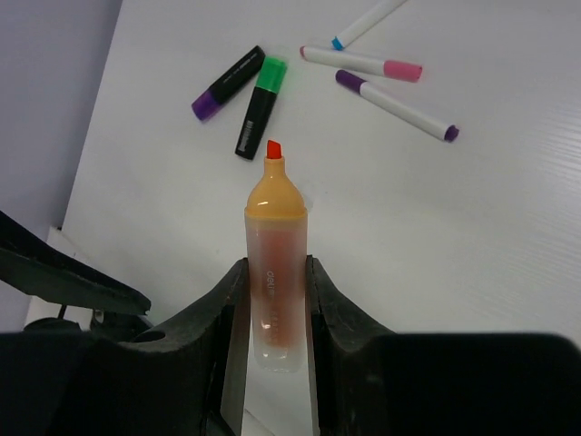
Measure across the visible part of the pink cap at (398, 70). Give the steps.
Actual size ≈ 3.1 cm
Edges: (384, 68), (421, 74)
Apparent size = √((421 − 384)² + (74 − 68)²) = 37 px
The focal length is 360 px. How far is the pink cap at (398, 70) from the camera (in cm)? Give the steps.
Distance = focal length × actual size ÷ apparent size = 360 × 3.1 ÷ 37 = 30.2 cm
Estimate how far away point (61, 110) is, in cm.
53.7
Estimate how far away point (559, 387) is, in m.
0.030
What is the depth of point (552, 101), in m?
0.247
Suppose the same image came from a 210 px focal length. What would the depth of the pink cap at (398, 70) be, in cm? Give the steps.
Distance = focal length × actual size ÷ apparent size = 210 × 3.1 ÷ 37 = 17.6 cm
